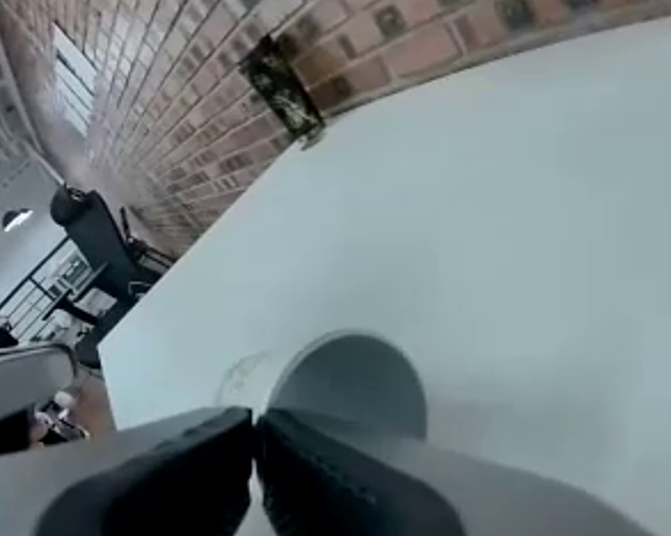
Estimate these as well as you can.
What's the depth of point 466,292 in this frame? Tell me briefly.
The camera is separated from point 466,292 by 20.9 centimeters.
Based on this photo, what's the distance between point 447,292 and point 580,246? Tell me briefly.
The vector from point 447,292 to point 580,246 has a length of 8.1 centimeters.
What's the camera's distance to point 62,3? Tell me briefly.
From where the picture was taken, point 62,3 is about 77.6 centimeters away.
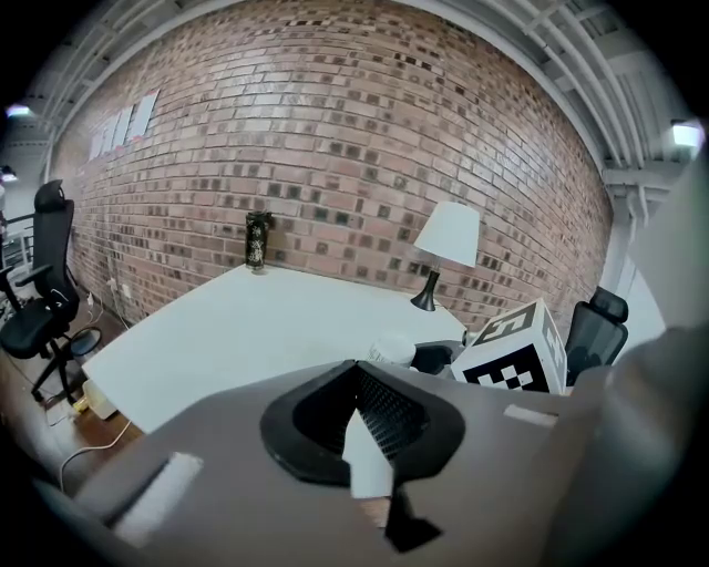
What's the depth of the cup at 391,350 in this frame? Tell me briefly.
The camera is separated from the cup at 391,350 by 19.5 centimeters.
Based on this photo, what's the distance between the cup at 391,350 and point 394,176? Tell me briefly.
The vector from the cup at 391,350 to point 394,176 has a length of 59.9 centimeters.
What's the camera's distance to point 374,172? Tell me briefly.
From where the picture was taken, point 374,172 is about 54.0 centimeters away.
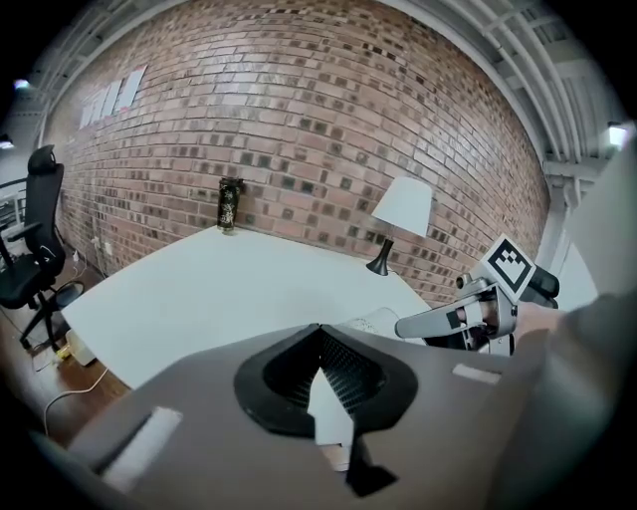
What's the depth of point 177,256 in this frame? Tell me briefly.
The camera is separated from point 177,256 by 29.0 centimeters.
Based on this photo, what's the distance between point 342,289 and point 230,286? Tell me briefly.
The vector from point 342,289 to point 230,286 has a length of 27.3 centimeters.
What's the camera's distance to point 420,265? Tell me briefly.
From where the picture was taken, point 420,265 is about 74.1 centimeters away.
